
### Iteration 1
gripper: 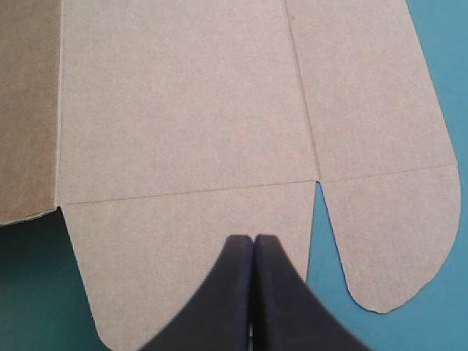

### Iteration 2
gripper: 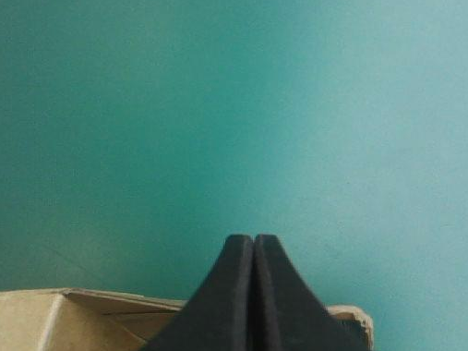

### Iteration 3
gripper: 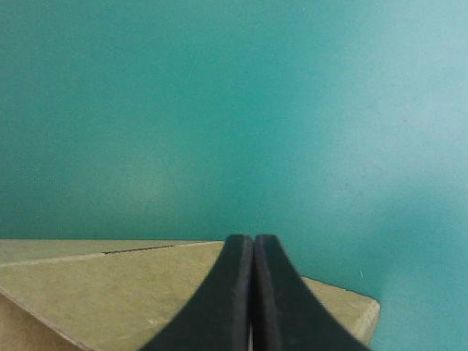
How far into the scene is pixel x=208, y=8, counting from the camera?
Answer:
32.1 cm
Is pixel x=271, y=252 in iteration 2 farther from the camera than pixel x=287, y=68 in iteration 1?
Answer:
no
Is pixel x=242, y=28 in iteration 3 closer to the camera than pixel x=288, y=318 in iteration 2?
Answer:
no
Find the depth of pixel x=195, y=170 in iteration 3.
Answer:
31.8 cm
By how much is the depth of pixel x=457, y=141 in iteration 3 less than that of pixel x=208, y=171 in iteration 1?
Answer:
7.9 cm
